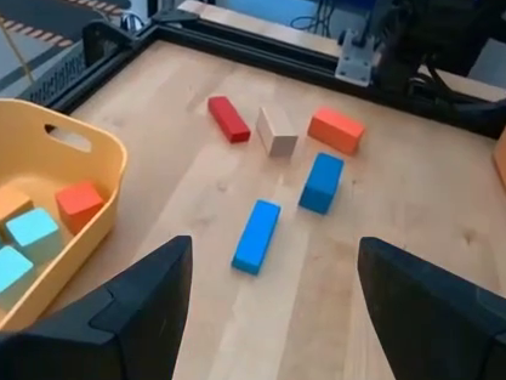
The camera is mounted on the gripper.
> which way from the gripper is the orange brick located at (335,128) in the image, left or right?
Right.
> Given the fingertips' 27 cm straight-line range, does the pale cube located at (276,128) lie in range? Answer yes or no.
No.
